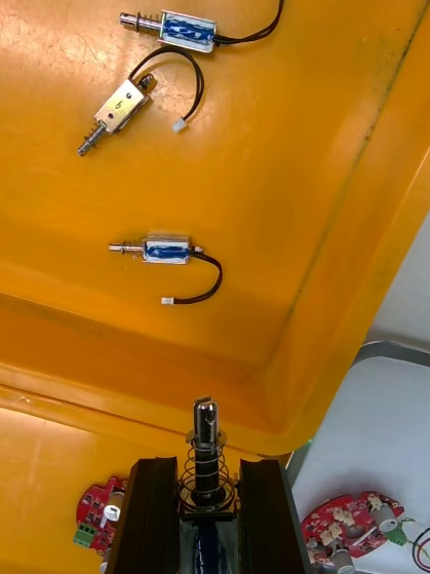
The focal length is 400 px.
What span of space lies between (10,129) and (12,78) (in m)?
0.029

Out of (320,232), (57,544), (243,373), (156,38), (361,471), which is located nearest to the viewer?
(156,38)

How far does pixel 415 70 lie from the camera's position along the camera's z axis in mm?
215

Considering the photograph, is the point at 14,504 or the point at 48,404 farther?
the point at 14,504

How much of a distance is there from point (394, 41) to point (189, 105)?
12.2cm

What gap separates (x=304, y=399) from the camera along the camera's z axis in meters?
0.233

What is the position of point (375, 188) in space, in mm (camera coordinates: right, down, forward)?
(88, -54, 220)

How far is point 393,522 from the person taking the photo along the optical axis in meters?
0.323

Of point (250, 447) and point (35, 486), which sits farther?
point (35, 486)

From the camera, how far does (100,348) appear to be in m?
0.266

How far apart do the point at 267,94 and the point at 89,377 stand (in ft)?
0.642

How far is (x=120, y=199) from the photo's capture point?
0.837ft

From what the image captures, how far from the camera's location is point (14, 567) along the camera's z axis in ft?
1.226

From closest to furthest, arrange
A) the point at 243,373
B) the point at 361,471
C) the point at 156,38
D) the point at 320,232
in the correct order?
the point at 156,38
the point at 320,232
the point at 243,373
the point at 361,471

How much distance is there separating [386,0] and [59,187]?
8.59 inches

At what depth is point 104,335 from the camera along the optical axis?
280 mm

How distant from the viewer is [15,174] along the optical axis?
24.8cm

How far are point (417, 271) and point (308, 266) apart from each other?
0.076 m

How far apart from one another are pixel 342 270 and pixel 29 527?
349 mm

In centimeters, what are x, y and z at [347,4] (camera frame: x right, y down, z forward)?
(7.3, -15.7, 22.0)

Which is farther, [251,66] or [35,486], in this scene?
[35,486]

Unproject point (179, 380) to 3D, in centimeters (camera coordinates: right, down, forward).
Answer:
(-2.3, 6.0, 26.2)

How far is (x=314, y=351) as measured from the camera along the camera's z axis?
0.776 feet
